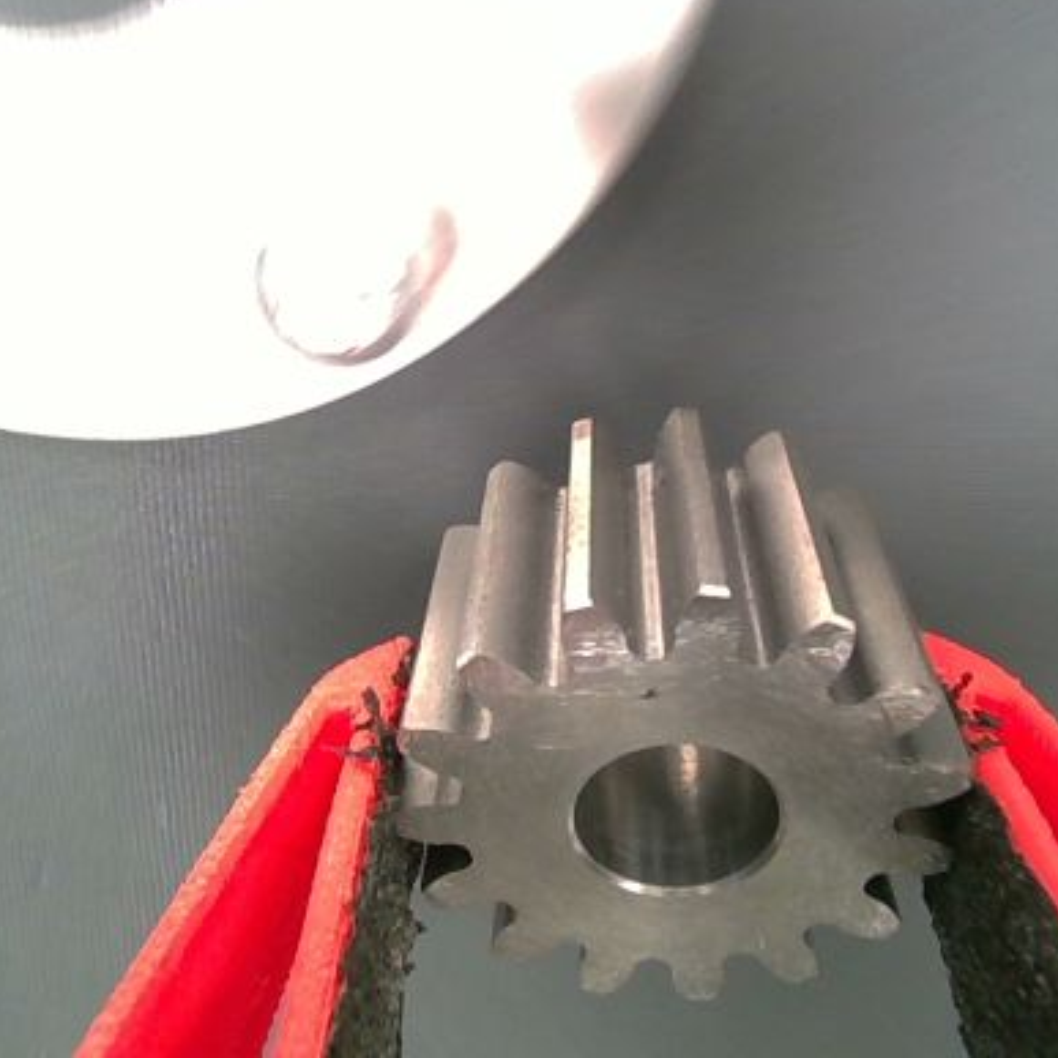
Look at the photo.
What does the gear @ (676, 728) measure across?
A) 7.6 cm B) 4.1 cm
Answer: B
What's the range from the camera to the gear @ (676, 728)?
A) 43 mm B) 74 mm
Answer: B
